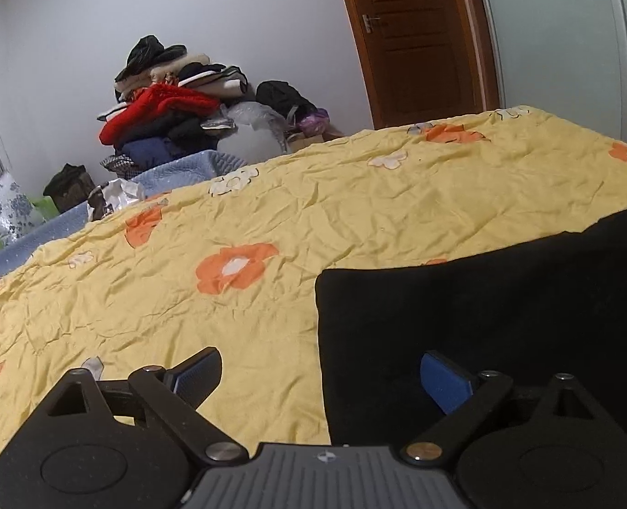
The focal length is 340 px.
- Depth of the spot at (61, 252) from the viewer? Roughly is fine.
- 62 centimeters.
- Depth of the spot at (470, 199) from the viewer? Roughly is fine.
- 35 centimeters.
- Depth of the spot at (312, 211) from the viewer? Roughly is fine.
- 43 centimeters.
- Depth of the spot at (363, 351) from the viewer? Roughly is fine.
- 20 centimeters.
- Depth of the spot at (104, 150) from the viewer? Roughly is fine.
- 241 centimeters.
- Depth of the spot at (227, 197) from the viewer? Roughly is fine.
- 55 centimeters.
